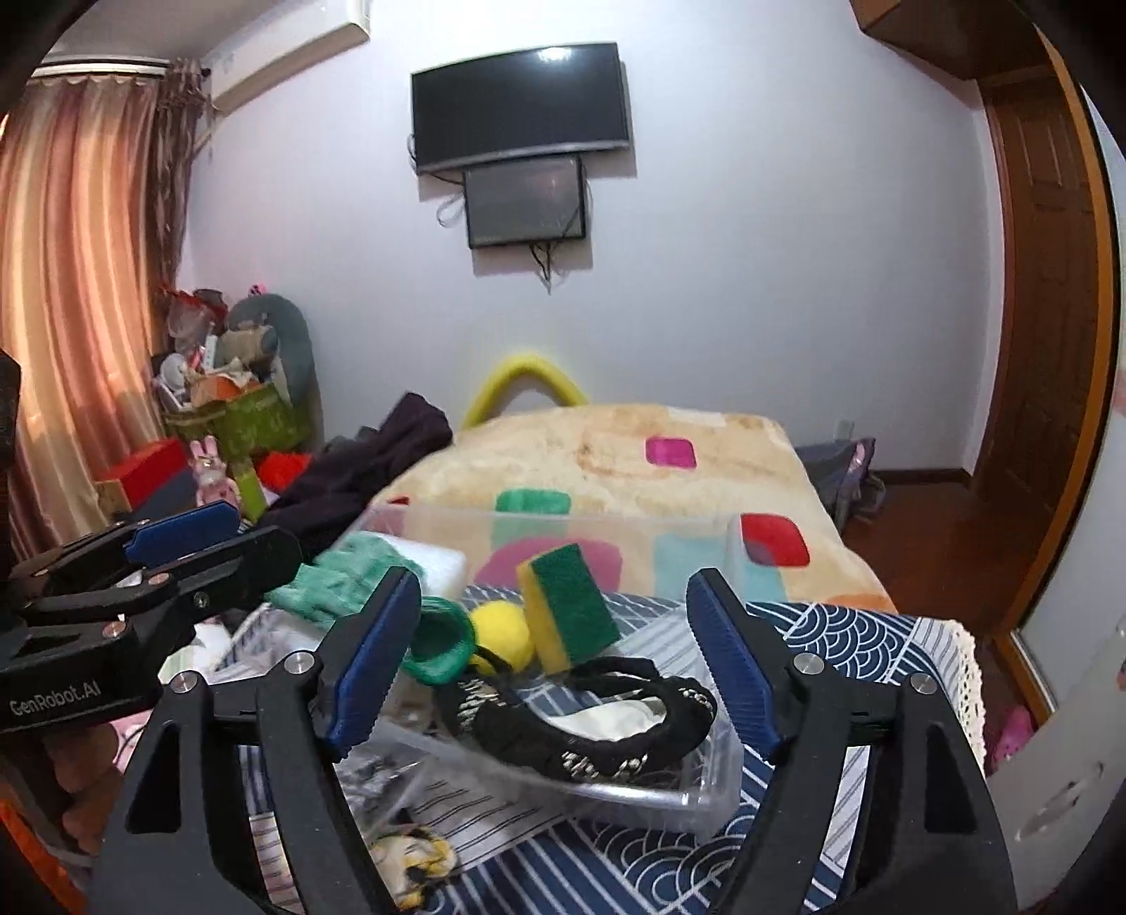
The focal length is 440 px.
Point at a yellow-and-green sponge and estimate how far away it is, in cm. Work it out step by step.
Position in the image: (567, 606)
Edges: (527, 623), (601, 592)
Size in the image = sqrt((601 - 527)^2 + (623 - 592)^2) = 80 px
Actual size ≈ 4.5 cm
Depth = focal length * actual size / size in the image = 440 * 4.5 / 80 = 24.8 cm
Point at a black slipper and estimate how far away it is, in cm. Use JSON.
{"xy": [585, 726], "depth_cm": 13.2}
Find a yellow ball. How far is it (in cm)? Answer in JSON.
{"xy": [502, 634], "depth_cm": 22.7}
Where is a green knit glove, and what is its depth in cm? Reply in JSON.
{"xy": [345, 581], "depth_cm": 20.2}
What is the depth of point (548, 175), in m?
1.160
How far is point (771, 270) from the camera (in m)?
1.260
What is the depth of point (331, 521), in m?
0.715
